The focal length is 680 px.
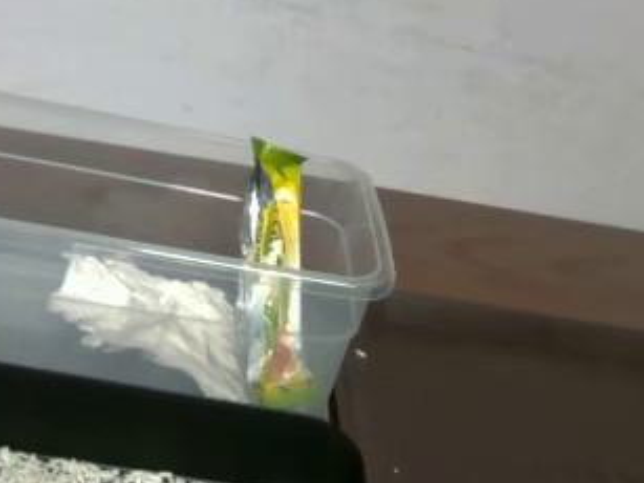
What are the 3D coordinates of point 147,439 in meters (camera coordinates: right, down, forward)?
(-0.074, 0.085, 0.285)

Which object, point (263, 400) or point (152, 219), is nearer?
point (263, 400)

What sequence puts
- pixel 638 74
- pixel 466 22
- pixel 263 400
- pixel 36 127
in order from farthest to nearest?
pixel 638 74 → pixel 466 22 → pixel 36 127 → pixel 263 400

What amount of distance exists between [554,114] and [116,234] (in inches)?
16.64

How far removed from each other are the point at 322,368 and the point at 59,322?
11.1 centimetres

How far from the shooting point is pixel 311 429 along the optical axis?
11.25 inches

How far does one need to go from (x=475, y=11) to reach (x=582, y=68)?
115mm

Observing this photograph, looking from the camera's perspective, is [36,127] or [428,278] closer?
[36,127]

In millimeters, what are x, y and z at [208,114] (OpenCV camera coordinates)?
(-96, -106, 587)

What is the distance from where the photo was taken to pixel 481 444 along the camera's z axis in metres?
0.362

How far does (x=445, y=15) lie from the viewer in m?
0.575

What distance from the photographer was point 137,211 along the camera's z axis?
386 millimetres

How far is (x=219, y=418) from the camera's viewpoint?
0.283 meters

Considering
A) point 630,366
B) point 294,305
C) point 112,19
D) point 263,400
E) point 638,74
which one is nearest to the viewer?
point 294,305

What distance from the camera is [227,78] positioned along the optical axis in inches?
22.62

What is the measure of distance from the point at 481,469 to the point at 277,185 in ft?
0.583

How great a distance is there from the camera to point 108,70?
0.557 m

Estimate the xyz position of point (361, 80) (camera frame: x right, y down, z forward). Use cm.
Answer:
(3.4, -13.5, 59.1)

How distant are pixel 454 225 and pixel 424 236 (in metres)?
0.048

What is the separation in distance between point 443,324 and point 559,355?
3.23 inches

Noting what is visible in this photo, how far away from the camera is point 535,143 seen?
0.644 metres

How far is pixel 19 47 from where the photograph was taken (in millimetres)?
540

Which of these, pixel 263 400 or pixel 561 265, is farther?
pixel 561 265
